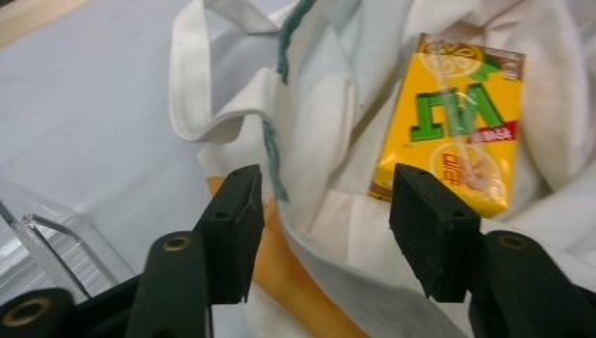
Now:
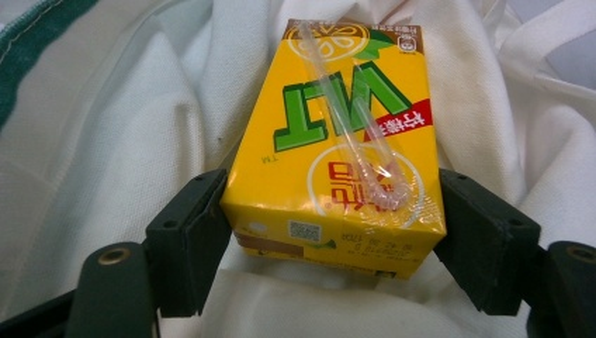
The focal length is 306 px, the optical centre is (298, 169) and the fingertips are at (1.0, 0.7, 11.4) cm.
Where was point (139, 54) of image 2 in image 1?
[318, 39]
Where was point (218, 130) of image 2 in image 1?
[361, 99]
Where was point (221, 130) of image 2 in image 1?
[363, 100]
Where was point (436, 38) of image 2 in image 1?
[535, 44]
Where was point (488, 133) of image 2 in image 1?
[564, 123]
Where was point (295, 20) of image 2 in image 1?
[427, 34]
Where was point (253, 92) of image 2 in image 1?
[386, 75]
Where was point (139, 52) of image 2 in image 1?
[318, 38]
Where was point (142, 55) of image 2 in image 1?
[321, 40]
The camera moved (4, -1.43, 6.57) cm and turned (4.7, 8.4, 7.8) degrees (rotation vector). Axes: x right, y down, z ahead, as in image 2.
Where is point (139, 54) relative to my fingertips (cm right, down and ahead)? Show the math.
In image 1: (318, 39)
Lens distortion: small
Without the rotation = (318, 39) rotated by (-4.7, -8.4, -7.8) degrees = (258, 69)
Parallax in x = 258 − 139 = 119 px
Pixels from centre = 258 − 298 = -40 px
Depth = (focal length × move right − pixels from centre × move ahead) ÷ parallax = (306 × 4 − (-40) × 6.57) ÷ 119 = (1224 − (-262.8)) ÷ 119 = 1486.8 ÷ 119 = 12.5 cm
Right of the camera = (x − centre x) × depth ÷ focal length = (139 − 298) × 12.5 ÷ 306 = -6.5 cm
Down from the camera = (y − centre y) × depth ÷ focal length = (54 − 169) × 12.5 ÷ 306 = -4.7 cm
From the fingertips = (right, down, depth) − fingertips = (-6.5, -4.7, 12.5) − (1.0, 0.7, 11.4) = (-7.5, -5.4, 1.1) cm
Between the fingers? no
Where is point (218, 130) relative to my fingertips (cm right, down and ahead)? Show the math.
In image 1: (361, 99)
Lens distortion: small
Without the rotation = (361, 99) rotated by (-4.7, -8.4, -7.8) degrees = (307, 121)
Parallax in x = 307 − 218 = 89 px
Pixels from centre = 307 − 298 = 9 px
Depth = (focal length × move right − pixels from centre × move ahead) ÷ parallax = (306 × 4 − 9 × 6.57) ÷ 89 = (1224 − 59.13) ÷ 89 = 1164.87 ÷ 89 = 13.1 cm
Right of the camera = (x − centre x) × depth ÷ focal length = (218 − 298) × 13.1 ÷ 306 = -3.4 cm
Down from the camera = (y − centre y) × depth ÷ focal length = (130 − 169) × 13.1 ÷ 306 = -1.7 cm
From the fingertips = (right, down, depth) − fingertips = (-3.4, -1.7, 13.1) − (1.0, 0.7, 11.4) = (-4.4, -2.4, 1.7) cm
Between the fingers? no
